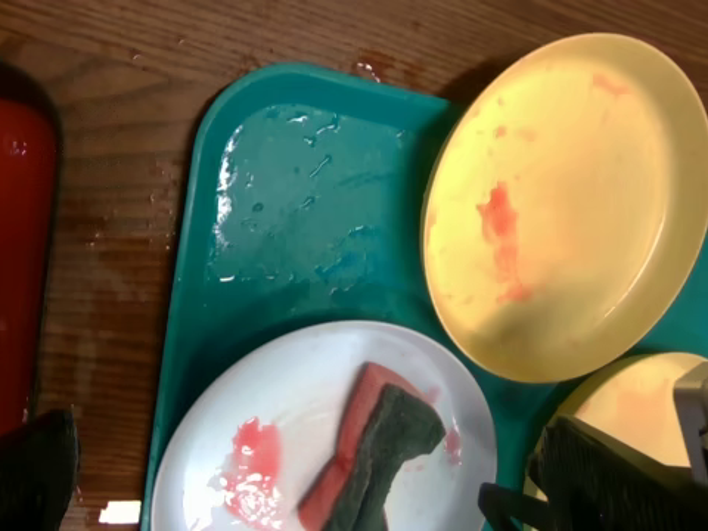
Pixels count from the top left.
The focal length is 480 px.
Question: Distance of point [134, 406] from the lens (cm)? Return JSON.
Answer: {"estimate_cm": 22.3}

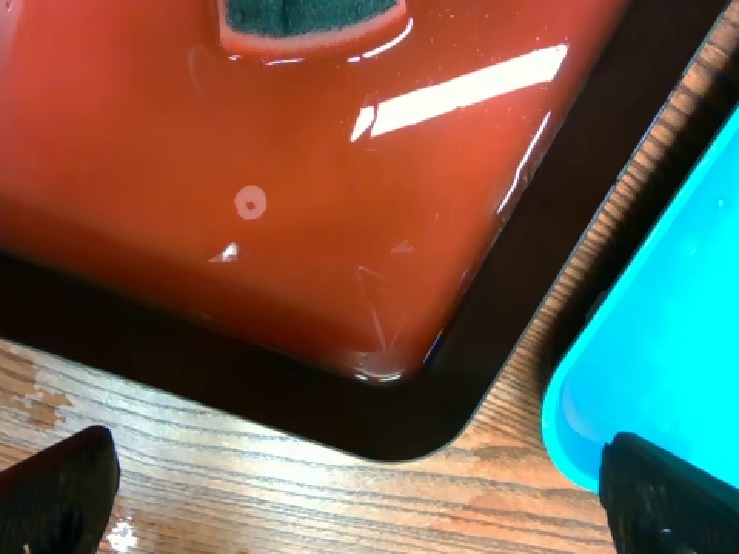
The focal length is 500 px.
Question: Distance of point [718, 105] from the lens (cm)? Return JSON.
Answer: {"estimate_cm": 17.3}

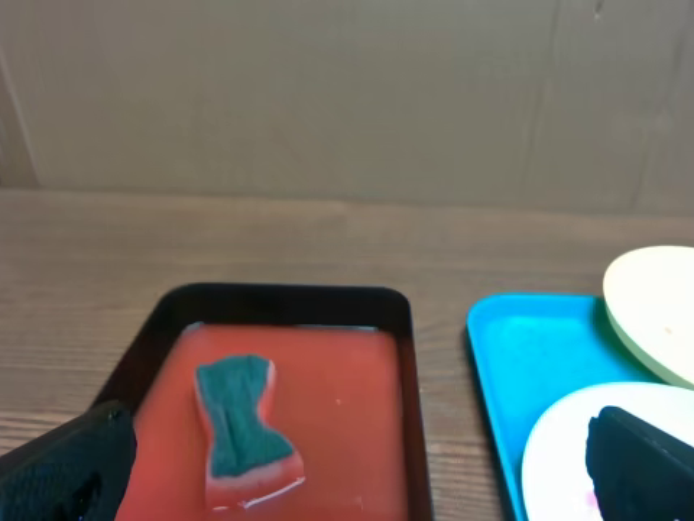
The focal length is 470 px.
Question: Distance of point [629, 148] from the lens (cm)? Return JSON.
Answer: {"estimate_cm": 56.3}

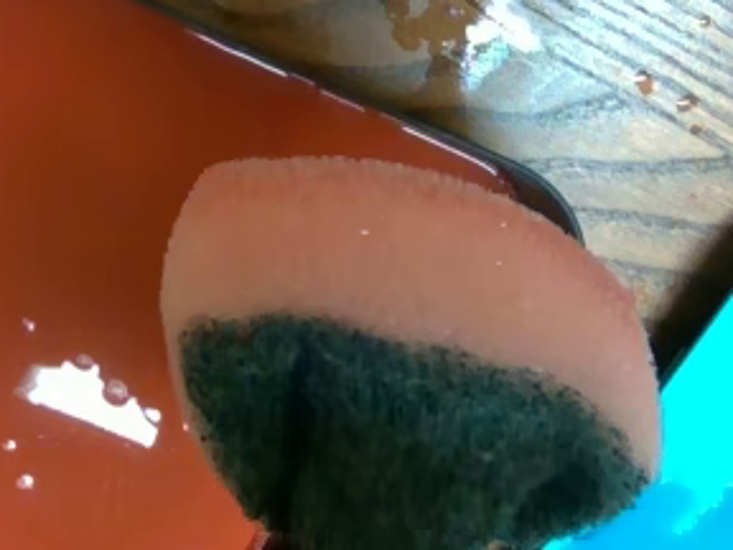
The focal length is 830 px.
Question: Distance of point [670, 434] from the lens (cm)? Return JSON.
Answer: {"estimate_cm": 23.1}

